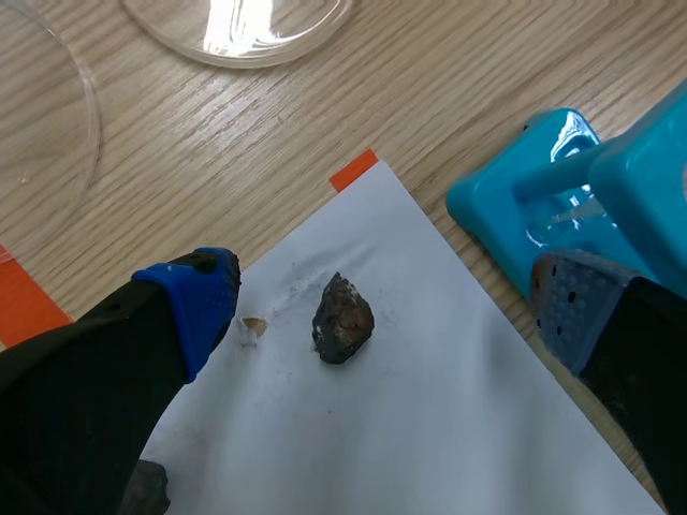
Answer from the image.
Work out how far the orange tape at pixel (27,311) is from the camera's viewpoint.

5.3 in

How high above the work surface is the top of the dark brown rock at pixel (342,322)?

0.8 in

